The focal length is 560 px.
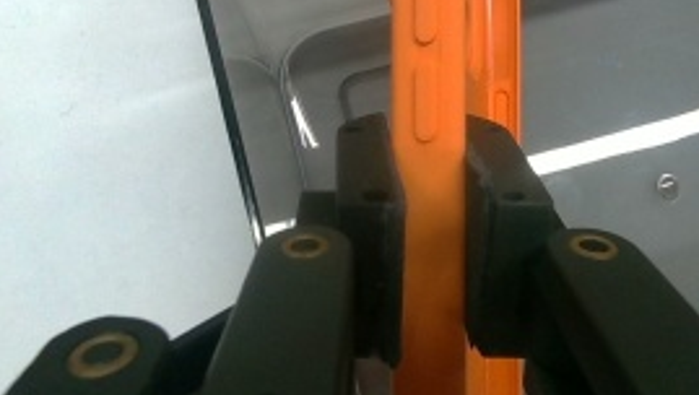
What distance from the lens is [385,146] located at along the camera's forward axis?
9.9cm

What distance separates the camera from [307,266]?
0.247 ft

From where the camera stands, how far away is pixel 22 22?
0.649ft

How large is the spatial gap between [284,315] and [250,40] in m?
0.14

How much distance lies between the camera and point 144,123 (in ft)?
0.62

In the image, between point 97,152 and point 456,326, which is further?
point 97,152

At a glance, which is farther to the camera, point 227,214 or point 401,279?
point 227,214

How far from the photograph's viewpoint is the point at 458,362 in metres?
0.09

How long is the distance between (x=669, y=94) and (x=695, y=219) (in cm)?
4.2

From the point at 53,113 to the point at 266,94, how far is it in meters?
0.07

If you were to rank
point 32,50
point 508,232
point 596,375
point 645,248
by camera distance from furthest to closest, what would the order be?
point 32,50 > point 645,248 > point 508,232 > point 596,375

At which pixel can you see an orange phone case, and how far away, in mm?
(450, 97), 95 mm

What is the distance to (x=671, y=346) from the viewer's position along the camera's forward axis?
5.9cm

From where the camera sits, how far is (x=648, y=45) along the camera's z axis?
7.29 inches

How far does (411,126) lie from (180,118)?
11.5 centimetres

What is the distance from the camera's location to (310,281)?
7.2cm

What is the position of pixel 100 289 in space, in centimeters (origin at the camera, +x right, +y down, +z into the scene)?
(-7.7, 2.9, 17.8)

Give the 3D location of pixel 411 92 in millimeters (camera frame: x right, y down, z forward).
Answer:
(11, -18, 96)
